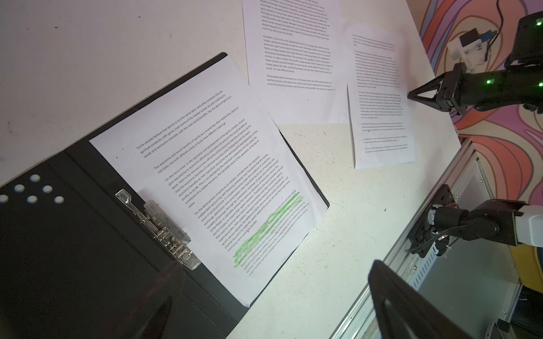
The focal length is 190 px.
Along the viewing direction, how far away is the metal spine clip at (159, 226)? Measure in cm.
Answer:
Approximately 24.6 centimetres.
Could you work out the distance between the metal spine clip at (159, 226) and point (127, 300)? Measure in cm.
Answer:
Approximately 8.6 centimetres.
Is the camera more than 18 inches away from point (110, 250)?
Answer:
no
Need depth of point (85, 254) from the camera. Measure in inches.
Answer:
I'd say 8.6 inches.
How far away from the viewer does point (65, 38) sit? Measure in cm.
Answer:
It's roughly 22.1 centimetres from the lens.
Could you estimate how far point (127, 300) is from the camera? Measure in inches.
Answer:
Roughly 9.1 inches.
